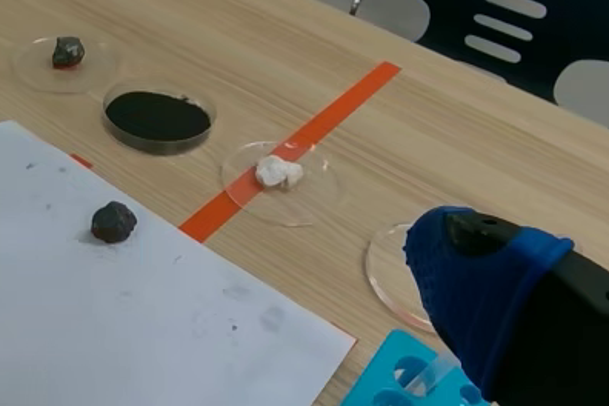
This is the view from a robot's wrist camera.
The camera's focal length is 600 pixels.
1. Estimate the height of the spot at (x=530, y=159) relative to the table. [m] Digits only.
0.000
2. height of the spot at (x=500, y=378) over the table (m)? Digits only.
0.206
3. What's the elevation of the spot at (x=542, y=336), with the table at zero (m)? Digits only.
0.220
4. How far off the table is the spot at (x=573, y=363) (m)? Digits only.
0.223
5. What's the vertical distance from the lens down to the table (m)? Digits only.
0.286
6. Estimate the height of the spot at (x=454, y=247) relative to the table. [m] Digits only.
0.217
